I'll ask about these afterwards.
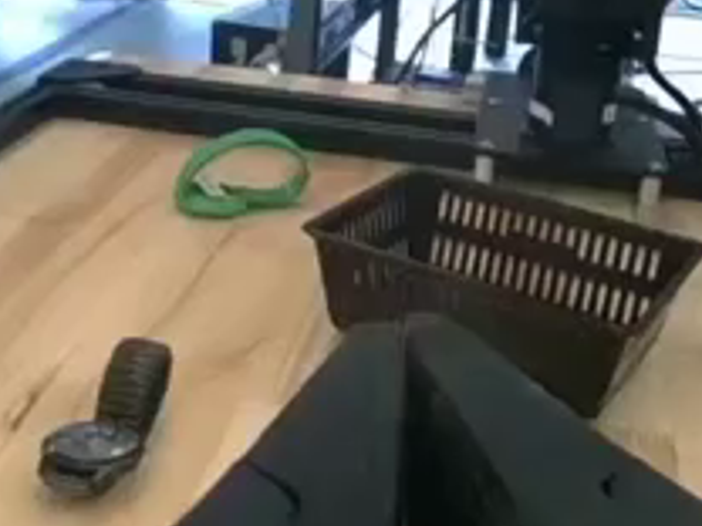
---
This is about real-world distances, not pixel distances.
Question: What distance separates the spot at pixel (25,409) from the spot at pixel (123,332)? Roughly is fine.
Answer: 7 centimeters

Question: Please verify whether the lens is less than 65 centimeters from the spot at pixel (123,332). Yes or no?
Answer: Yes

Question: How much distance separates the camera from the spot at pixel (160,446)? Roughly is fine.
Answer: 42 centimeters

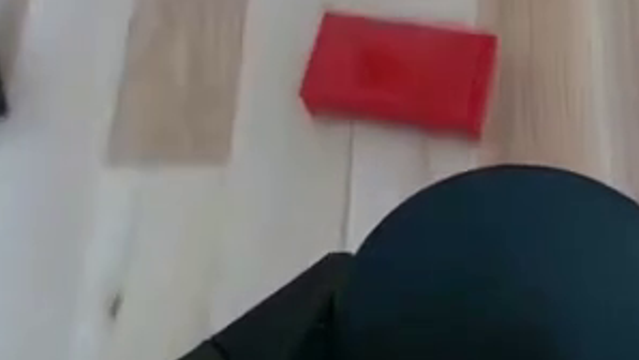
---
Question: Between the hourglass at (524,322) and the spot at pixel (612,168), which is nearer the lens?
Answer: The hourglass at (524,322)

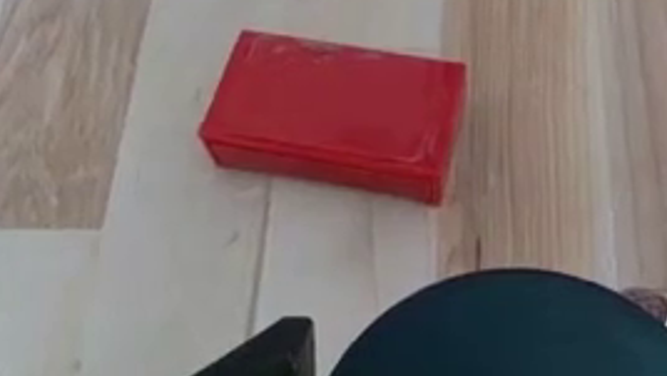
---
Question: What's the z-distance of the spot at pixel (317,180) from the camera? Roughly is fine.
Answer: 21 centimeters

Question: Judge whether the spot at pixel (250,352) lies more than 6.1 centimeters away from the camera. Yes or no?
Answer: Yes

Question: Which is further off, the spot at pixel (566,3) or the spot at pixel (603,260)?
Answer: The spot at pixel (566,3)

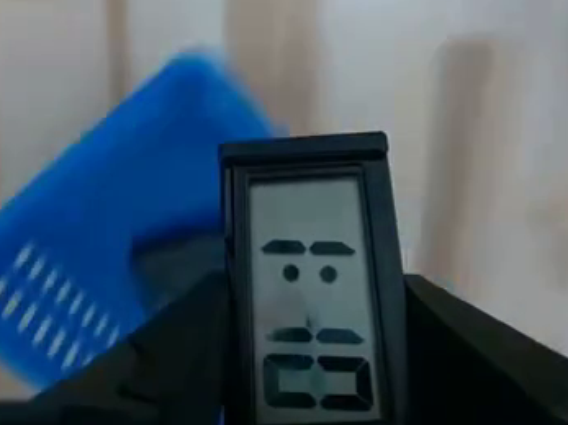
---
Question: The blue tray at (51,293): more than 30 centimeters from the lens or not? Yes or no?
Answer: No

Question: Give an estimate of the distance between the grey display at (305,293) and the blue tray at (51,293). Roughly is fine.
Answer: 15 centimeters

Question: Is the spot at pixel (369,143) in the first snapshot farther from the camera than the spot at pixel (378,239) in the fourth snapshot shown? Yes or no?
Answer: Yes

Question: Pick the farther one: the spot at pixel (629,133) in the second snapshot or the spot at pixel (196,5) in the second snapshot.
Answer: The spot at pixel (196,5) in the second snapshot

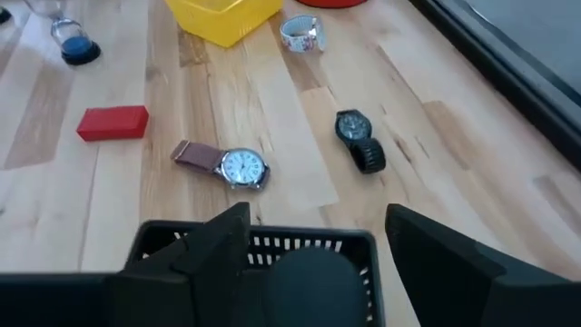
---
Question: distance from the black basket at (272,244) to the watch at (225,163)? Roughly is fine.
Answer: 10 centimeters

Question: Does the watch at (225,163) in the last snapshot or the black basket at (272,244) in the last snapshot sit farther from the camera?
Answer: The watch

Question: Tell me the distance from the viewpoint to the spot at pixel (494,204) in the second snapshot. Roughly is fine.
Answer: 8 centimeters

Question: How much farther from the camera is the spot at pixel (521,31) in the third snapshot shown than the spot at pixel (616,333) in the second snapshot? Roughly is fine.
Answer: 15 centimeters

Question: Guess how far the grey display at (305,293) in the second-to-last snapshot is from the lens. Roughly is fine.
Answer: 9 centimeters

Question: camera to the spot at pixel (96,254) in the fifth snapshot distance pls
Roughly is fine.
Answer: 24 centimeters

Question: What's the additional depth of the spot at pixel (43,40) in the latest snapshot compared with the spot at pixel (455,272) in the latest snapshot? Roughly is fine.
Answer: 35 centimeters

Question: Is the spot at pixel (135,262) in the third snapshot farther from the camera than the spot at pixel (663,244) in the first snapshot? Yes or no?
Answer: No

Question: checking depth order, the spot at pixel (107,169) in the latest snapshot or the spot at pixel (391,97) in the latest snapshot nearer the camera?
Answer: The spot at pixel (107,169) in the latest snapshot

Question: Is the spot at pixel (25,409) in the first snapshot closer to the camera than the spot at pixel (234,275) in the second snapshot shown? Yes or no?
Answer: No

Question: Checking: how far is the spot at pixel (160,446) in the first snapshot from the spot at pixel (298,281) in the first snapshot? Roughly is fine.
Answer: 16 centimeters

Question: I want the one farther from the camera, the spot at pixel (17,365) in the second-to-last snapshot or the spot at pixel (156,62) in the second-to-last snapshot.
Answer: The spot at pixel (156,62) in the second-to-last snapshot

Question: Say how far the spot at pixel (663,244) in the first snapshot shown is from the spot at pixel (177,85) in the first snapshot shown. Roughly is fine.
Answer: 43 centimeters

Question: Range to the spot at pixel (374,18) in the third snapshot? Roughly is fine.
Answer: 24 centimeters

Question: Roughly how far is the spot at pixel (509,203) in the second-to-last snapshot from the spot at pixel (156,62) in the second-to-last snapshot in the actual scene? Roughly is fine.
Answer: 17 centimeters

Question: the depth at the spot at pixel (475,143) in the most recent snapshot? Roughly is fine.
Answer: 30 centimeters

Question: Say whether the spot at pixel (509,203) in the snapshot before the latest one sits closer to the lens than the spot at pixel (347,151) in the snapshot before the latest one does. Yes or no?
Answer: No

